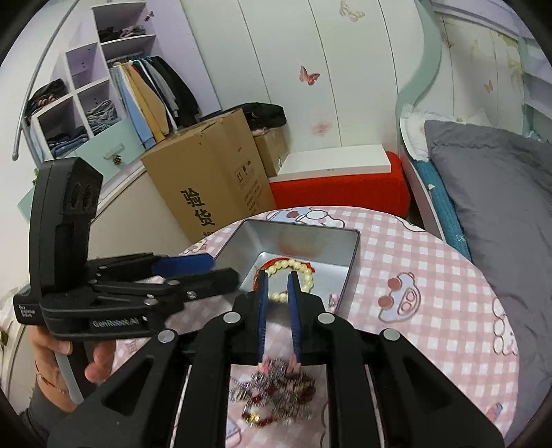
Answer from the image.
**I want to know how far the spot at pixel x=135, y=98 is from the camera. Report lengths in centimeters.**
Approximately 79.3 centimetres.

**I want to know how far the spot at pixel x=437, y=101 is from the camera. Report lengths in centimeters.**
Approximately 81.8 centimetres.

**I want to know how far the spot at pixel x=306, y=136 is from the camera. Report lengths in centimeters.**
Approximately 127.8 centimetres.

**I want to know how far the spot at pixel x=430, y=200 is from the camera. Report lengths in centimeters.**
Approximately 67.5 centimetres.

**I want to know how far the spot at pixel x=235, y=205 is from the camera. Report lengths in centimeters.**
Approximately 87.2 centimetres.

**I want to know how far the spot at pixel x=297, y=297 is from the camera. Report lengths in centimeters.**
Approximately 9.4 centimetres.

